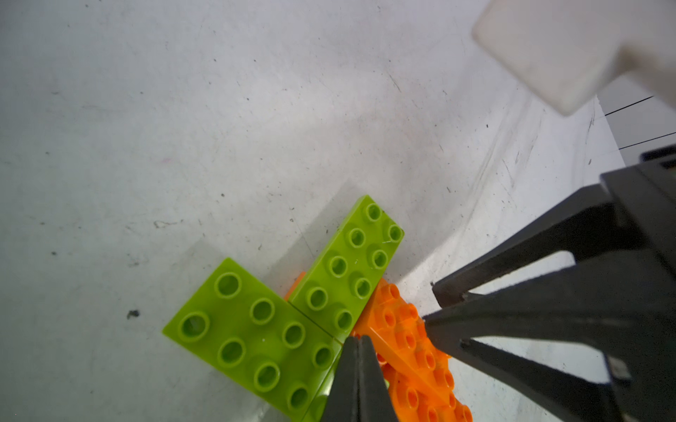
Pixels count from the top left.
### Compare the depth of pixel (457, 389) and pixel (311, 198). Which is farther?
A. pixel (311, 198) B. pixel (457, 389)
B

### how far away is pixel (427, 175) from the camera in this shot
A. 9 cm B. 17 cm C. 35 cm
B

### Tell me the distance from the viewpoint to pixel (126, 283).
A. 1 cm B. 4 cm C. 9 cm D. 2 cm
C

